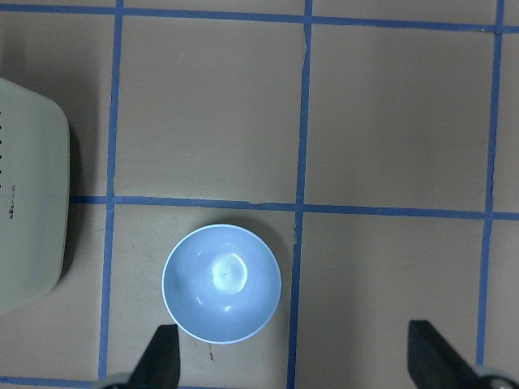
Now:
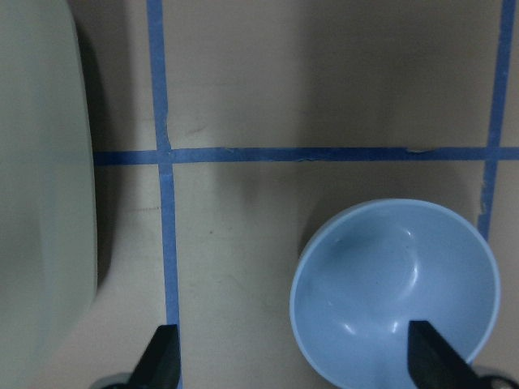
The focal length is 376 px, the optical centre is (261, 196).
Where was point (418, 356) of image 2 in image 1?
on the gripper
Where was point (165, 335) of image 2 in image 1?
on the gripper
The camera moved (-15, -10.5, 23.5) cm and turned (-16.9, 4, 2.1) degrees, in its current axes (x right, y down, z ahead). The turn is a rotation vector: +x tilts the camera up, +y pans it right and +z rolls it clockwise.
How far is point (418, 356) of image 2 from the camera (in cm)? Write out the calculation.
In image 1: it moves with the camera, so can't triangulate
Depth by eye ≈ 13.4 cm
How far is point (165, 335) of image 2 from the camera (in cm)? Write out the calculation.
In image 1: it moves with the camera, so can't triangulate
Depth by eye ≈ 13.6 cm
